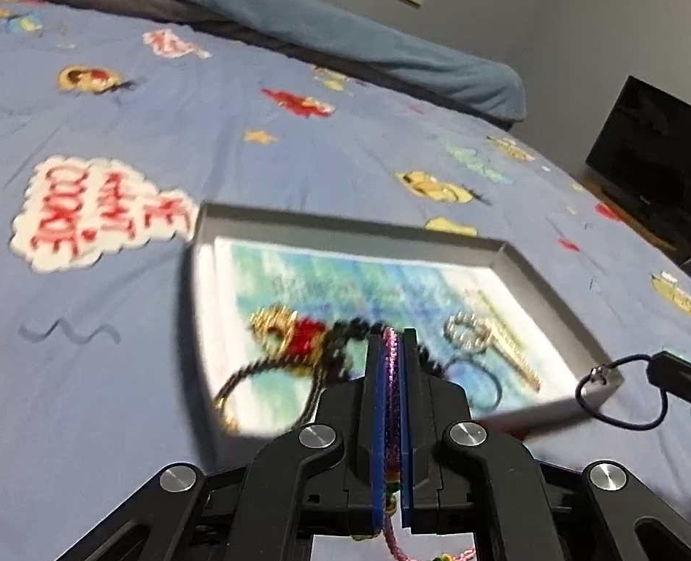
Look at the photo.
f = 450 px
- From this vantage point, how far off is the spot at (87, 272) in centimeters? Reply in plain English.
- Close to 24.9 centimetres.
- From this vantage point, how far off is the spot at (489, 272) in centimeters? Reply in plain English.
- Close to 43.4 centimetres.
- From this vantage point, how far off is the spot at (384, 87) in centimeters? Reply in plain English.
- Close to 111.6 centimetres.
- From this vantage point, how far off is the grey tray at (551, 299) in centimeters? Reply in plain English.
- Close to 37.4 centimetres.
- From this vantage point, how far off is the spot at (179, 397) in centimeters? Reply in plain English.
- Close to 21.7 centimetres.
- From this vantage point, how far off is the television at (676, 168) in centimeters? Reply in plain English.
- Close to 128.5 centimetres.
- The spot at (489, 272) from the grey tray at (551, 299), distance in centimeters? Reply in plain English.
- Just about 7.7 centimetres.
